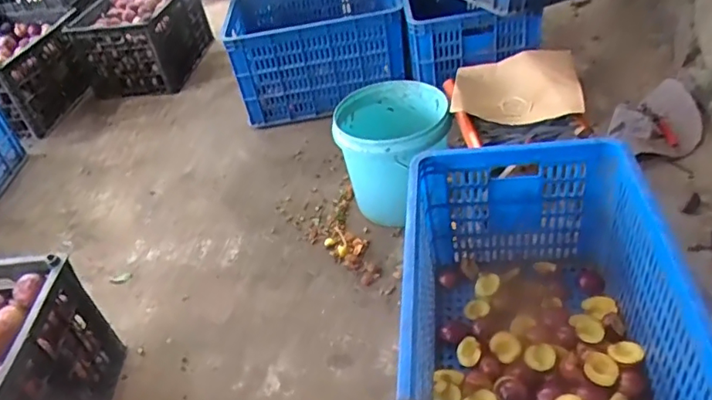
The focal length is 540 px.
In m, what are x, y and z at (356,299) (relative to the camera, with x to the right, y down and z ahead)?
(0.001, 0.216, 1.184)

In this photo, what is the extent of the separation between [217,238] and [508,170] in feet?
2.55

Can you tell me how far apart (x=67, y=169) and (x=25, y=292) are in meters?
0.92

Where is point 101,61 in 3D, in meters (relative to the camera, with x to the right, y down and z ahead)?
(-0.896, -0.488, 1.918)

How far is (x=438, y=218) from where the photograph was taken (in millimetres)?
1100

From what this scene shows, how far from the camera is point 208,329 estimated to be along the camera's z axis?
3.858 ft

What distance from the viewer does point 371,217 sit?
4.452 ft

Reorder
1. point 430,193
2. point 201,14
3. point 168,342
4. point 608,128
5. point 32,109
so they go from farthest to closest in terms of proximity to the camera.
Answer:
point 201,14, point 32,109, point 608,128, point 168,342, point 430,193

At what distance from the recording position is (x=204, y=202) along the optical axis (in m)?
1.54

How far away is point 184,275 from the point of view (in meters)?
1.31

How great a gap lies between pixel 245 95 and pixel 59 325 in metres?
0.90

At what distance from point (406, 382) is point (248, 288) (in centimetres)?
65.5

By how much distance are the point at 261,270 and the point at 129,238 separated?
0.40 meters

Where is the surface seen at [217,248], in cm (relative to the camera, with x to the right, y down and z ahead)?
(-34.5, 12.0, 135.7)

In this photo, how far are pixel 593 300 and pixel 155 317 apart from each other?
915 mm

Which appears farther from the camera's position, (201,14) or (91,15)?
(201,14)

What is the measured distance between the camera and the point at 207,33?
7.207 ft

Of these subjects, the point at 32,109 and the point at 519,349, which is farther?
the point at 32,109

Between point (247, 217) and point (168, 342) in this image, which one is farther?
point (247, 217)

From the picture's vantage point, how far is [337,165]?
150.9 cm

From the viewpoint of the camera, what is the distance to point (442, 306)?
1.12m

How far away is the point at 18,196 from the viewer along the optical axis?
162.6 centimetres

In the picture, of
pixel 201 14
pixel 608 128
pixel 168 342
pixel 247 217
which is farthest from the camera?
pixel 201 14
